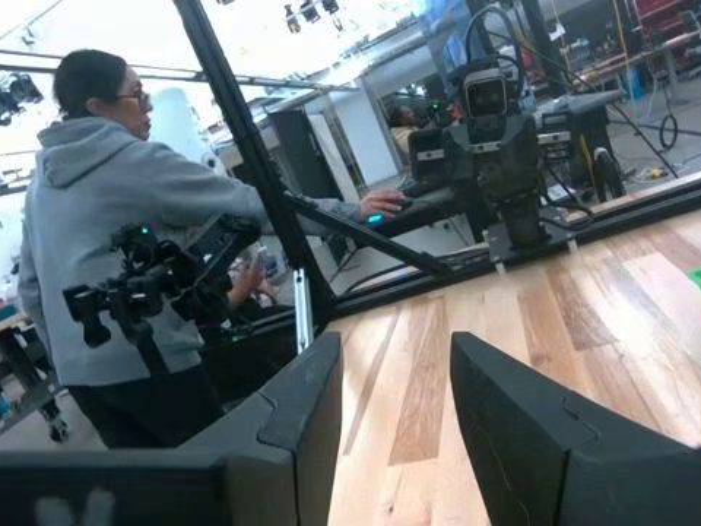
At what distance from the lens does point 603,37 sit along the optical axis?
3940 millimetres

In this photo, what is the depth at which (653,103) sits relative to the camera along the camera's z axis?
12.971 ft

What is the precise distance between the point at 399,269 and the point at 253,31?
407.1 centimetres

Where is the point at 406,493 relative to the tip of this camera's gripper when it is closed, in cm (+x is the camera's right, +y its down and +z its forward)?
(3.4, 16.1, 26.0)

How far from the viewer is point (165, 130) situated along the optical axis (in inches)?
155.62

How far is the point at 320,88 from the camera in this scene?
444.1 cm

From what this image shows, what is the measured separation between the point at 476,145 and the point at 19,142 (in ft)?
16.543

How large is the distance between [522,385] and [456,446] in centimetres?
35.1

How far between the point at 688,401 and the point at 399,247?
0.482 metres

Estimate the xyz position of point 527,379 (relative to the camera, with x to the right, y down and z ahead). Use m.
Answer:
(0.030, 0.019, 0.079)

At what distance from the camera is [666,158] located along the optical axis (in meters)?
3.366

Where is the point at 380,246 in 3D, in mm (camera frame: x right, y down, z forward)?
(49, -27, 778)

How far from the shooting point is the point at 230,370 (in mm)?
949

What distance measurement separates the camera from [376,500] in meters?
0.375

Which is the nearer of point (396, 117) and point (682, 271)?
point (682, 271)

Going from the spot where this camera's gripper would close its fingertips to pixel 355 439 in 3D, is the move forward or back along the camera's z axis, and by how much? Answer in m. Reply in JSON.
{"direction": "forward", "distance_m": 0.359}

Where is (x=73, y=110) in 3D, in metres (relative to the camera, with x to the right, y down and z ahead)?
(-0.610, -0.336, 1.038)

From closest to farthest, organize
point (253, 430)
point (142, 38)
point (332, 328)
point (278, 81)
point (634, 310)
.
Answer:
point (253, 430)
point (634, 310)
point (332, 328)
point (142, 38)
point (278, 81)

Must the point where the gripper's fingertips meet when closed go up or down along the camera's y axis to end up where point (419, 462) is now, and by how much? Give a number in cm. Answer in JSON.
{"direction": "down", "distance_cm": 14.9}

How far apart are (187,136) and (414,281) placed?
3705mm

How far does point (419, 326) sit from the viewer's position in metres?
0.665

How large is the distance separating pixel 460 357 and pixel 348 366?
555 mm

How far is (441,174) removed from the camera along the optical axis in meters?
0.564

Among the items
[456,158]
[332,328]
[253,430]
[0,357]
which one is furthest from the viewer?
[0,357]

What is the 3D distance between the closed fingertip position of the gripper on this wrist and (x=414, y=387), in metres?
0.426

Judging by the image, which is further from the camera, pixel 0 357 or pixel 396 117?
pixel 396 117
